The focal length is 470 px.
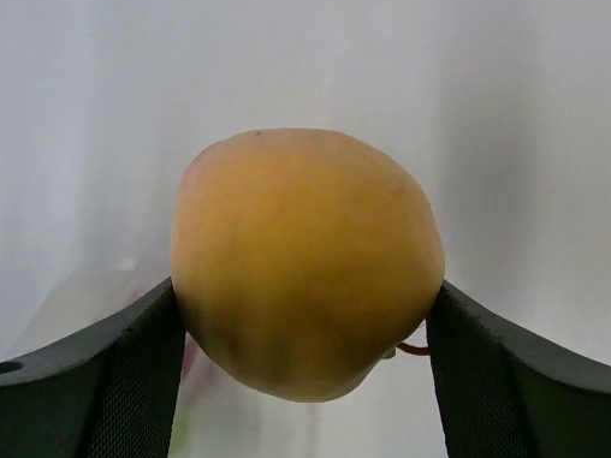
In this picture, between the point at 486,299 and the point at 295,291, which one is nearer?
the point at 295,291

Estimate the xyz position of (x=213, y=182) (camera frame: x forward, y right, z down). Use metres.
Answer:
(0.119, -0.023, -0.012)

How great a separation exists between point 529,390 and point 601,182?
236 millimetres

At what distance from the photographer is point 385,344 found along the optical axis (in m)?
0.117

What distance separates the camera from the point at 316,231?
0.107m

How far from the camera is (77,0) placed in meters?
0.499

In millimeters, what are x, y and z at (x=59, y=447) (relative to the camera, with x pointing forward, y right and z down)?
(70, -37, 33)

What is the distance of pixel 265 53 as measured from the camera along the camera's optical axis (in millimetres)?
379

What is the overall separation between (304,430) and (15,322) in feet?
1.359

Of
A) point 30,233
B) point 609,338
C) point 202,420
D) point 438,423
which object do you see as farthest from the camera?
point 30,233

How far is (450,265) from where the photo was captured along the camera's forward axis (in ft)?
1.005

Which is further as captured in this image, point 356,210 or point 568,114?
point 568,114

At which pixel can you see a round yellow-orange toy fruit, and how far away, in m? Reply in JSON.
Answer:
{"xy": [306, 243], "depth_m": 0.106}

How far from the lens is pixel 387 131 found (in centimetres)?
32.7

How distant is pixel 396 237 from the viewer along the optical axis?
0.115m

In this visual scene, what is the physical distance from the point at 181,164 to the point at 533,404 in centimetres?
39.0

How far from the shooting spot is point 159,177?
17.24 inches

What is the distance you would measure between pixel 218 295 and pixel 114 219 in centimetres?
39.8
